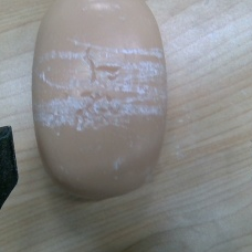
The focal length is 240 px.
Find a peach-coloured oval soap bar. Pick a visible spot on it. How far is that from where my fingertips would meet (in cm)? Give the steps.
Where the fingertips would meet: at (131, 144), depth: about 11.2 cm
Peach-coloured oval soap bar: at (99, 102), depth: about 9.3 cm
Ahead = object depth - fingertip depth = 9.3 - 11.2 = -1.9 cm
Right of the fingertips: about -1.4 cm
Down from the fingertips: about -1.7 cm
Total distance = sqrt(ahead^2 + right^2 + down^2) = sqrt((-1.9)^2 + (-1.4)^2 + (-1.7)^2) = 2.9 cm
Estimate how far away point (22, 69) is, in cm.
11.9
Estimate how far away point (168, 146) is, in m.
0.120
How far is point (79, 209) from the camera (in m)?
0.121
